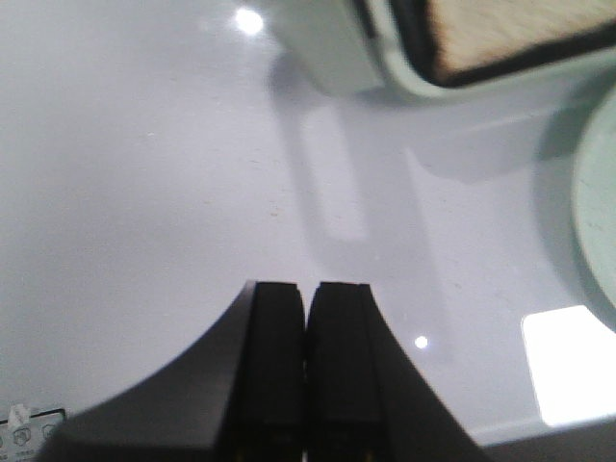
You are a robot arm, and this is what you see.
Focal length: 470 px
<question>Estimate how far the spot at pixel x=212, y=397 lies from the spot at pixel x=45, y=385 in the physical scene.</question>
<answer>32.0 centimeters.</answer>
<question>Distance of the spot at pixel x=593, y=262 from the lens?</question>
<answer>29.4 centimeters.</answer>
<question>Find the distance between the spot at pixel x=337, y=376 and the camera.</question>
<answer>8.0 centimeters.</answer>
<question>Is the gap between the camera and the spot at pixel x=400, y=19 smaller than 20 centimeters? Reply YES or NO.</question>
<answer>NO.</answer>
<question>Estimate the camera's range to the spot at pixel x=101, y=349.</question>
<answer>32.7 centimeters.</answer>
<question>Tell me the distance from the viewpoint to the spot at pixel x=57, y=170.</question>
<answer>34.2 centimeters.</answer>
